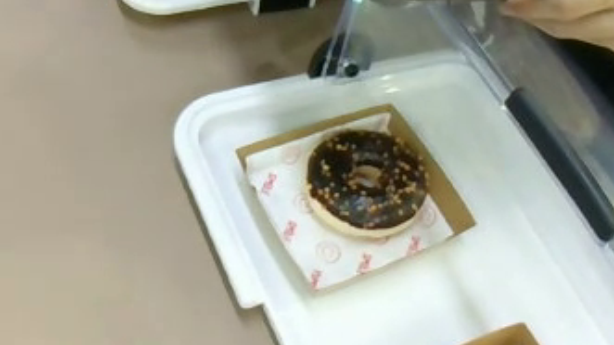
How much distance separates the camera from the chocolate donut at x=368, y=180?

19.9 inches.

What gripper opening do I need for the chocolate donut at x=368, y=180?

3.6 inches wide.

